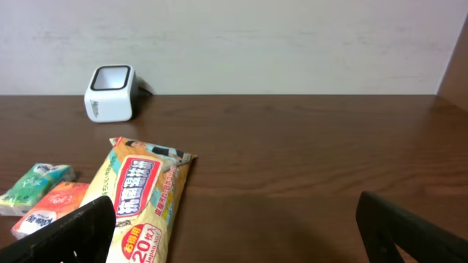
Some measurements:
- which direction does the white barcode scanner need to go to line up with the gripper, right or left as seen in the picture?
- right
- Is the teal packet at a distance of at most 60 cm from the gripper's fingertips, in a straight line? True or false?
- true
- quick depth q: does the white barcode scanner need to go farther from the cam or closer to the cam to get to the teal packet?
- closer
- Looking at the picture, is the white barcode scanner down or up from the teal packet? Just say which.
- up
